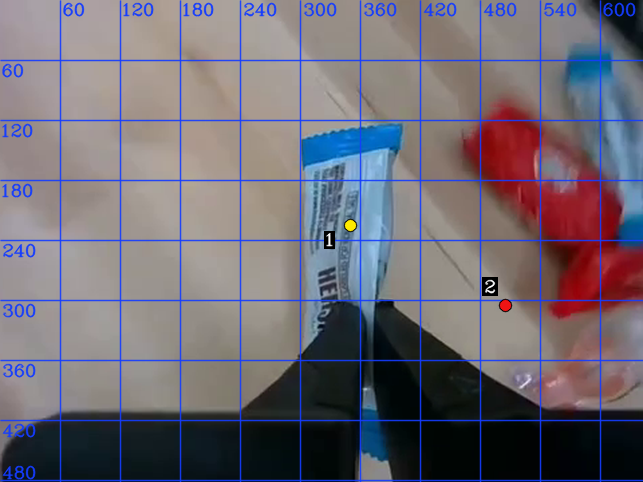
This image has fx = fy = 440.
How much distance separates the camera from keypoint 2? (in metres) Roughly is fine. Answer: 0.18 metres
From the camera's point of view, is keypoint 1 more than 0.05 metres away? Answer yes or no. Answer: yes
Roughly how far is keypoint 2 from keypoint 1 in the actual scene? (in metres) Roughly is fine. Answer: 0.11 metres
